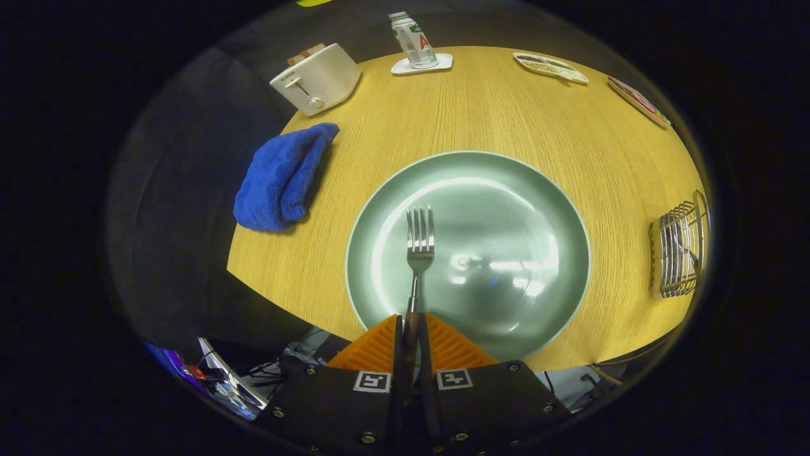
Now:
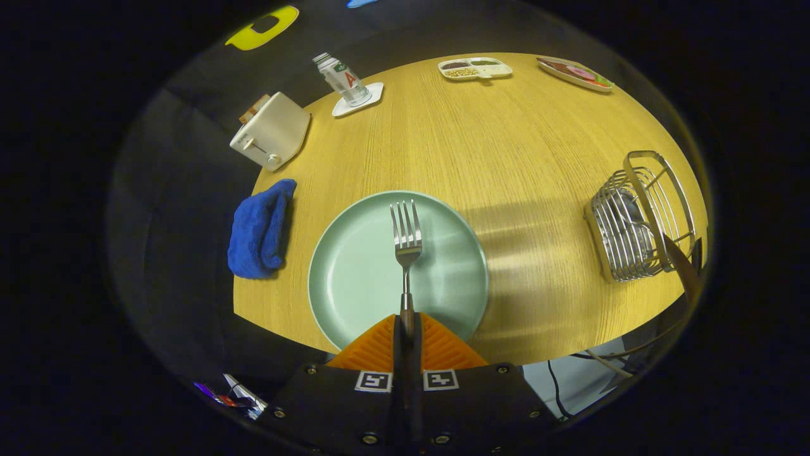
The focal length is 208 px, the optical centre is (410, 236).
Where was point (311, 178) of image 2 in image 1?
[359, 127]
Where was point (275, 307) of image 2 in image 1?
[283, 269]
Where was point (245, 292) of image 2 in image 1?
[246, 247]
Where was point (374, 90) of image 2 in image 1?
[442, 59]
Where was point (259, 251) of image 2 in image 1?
[279, 196]
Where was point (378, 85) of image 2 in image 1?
[447, 56]
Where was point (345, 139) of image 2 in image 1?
[408, 95]
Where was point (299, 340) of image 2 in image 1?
[307, 316]
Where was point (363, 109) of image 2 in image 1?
[430, 72]
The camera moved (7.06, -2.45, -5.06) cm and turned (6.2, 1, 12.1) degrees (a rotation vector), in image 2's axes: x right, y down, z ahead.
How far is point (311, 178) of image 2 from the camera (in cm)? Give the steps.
Same point in image 1: (359, 127)
Lens distortion: too large to triangulate
Depth by eye: about 37.8 cm
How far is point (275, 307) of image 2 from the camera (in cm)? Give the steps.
Same point in image 1: (283, 269)
Lens distortion: too large to triangulate
Depth by eye: about 29.9 cm
